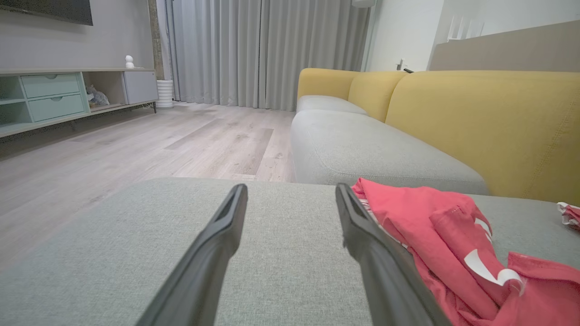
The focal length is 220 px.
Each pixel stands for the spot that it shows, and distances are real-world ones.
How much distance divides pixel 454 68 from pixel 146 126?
8.244 feet

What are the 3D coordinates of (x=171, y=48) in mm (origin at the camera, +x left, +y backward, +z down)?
(1770, -3240, -1873)

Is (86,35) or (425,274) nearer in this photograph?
(425,274)

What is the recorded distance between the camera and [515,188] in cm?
64.3

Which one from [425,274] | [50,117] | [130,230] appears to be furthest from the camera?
[50,117]

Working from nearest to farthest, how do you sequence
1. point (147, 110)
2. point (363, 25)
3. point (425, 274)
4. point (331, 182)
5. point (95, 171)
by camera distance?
point (425, 274)
point (331, 182)
point (95, 171)
point (147, 110)
point (363, 25)

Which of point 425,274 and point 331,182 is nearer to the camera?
point 425,274

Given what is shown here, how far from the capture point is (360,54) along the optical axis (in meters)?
3.28

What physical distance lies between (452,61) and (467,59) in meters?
0.14

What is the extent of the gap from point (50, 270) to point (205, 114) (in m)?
2.78

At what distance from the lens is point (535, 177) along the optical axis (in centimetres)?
60.1

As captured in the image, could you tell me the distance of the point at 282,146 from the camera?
6.079ft

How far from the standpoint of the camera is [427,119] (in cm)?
110.3

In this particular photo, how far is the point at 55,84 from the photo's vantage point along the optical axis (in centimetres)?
143.0

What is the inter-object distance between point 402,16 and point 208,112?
2444mm

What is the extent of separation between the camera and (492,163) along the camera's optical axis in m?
0.72

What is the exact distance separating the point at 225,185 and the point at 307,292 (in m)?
0.27

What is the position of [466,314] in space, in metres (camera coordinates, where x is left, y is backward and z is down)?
(-0.161, -0.194, 0.129)

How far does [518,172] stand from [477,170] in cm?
13.8

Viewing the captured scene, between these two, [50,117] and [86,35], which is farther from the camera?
[86,35]

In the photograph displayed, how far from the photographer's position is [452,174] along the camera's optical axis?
0.68m

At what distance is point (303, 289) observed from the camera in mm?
221

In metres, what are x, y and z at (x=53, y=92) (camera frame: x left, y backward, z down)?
(1.608, -1.419, -0.551)
